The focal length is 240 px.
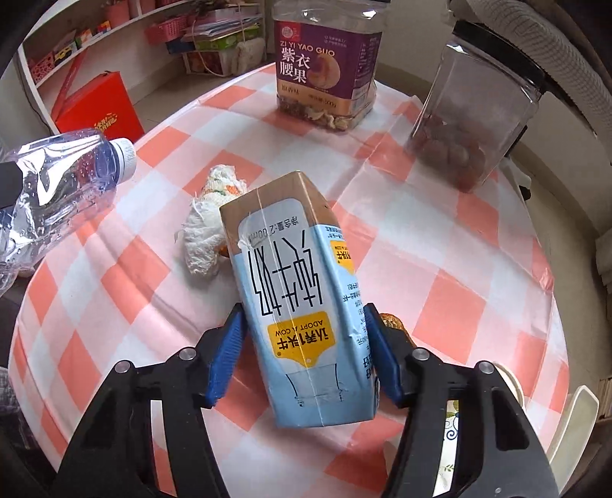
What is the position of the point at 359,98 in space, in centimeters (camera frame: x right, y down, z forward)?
(5.1, -14.6, 18.9)

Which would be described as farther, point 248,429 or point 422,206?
point 422,206

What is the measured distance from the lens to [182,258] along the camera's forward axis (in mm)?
156

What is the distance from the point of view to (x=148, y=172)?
7.66 inches

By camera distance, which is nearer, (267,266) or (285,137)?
(267,266)

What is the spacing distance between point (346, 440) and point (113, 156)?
23.6cm

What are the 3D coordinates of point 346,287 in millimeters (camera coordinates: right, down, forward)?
(17, 15, 96)

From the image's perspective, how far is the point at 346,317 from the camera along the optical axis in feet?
0.299

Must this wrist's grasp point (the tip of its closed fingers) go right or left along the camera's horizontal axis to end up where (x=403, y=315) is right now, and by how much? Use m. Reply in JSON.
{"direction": "right", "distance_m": 0.065}

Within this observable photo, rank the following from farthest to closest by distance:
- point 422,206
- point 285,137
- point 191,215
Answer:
point 285,137 → point 422,206 → point 191,215

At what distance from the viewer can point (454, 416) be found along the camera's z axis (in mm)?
111

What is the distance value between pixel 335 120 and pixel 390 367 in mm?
223

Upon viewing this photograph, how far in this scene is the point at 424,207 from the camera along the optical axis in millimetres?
182

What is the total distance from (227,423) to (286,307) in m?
0.093

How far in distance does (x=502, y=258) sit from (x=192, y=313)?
26.3 cm

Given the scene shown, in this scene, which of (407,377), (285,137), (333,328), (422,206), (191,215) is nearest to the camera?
(407,377)

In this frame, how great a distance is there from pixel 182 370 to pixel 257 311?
4.4 cm

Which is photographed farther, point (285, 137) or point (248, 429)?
point (285, 137)

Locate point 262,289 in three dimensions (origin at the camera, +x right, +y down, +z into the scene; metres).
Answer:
(-0.019, 0.017, 0.102)

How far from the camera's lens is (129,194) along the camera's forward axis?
0.182 m

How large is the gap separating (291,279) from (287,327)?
21mm

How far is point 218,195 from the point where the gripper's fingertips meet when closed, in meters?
0.095

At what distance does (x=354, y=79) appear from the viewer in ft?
0.530

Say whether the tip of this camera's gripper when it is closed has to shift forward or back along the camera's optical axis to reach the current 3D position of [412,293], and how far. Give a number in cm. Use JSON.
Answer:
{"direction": "forward", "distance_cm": 2.3}

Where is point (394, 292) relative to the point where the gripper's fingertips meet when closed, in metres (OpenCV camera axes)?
(0.060, -0.007, 0.023)

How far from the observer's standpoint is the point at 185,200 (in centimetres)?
17.9

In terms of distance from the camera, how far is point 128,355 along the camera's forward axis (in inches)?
4.80
